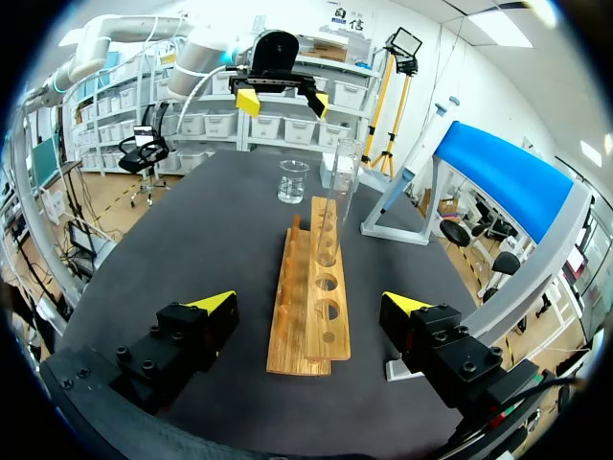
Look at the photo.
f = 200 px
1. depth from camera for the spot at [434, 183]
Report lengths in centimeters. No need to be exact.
~33 centimeters
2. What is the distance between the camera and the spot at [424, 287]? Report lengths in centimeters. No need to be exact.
~30 centimeters
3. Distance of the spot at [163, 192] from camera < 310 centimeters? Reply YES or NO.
YES
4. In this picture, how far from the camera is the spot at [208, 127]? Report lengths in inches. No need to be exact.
~63 inches
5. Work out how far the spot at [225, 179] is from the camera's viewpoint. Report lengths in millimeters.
~508 millimeters
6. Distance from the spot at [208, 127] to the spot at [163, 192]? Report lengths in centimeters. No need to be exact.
~82 centimeters
